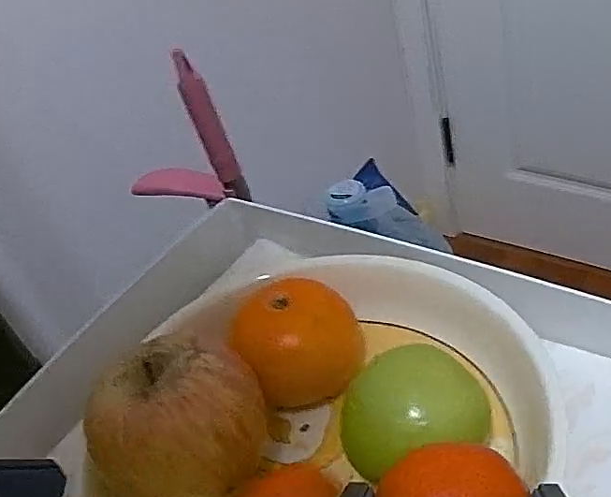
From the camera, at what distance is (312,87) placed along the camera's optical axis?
1.15 m

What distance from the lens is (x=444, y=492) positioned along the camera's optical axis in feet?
0.39

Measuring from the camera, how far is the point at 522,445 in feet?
0.82

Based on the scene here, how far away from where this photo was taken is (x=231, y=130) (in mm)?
1038

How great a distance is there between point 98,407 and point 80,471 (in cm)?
3.7

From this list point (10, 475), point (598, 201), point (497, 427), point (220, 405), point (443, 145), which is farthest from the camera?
point (443, 145)

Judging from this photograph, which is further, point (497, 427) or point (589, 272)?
point (589, 272)

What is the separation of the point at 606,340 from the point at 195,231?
0.22 m

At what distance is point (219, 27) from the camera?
96.0cm

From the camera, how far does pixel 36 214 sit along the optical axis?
80.9 centimetres

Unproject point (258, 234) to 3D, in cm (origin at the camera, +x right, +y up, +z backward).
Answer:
(-2.6, 0.8, -39.5)

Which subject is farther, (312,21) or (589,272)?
(589,272)

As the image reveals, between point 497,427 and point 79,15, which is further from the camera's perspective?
point 79,15

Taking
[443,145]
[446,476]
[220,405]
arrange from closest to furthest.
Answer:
1. [446,476]
2. [220,405]
3. [443,145]

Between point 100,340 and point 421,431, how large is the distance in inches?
7.21

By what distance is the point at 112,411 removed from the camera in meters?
0.25

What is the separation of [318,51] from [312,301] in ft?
3.00

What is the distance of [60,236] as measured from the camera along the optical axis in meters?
0.84

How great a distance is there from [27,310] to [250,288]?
58.9 centimetres

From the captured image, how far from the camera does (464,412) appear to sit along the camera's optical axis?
0.23 m

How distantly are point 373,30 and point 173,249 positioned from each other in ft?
3.15

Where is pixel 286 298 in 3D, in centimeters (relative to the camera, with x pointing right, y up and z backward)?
(-0.8, -2.1, -29.6)

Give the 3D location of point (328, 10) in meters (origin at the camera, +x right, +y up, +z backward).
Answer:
(0.027, 0.399, -1.130)
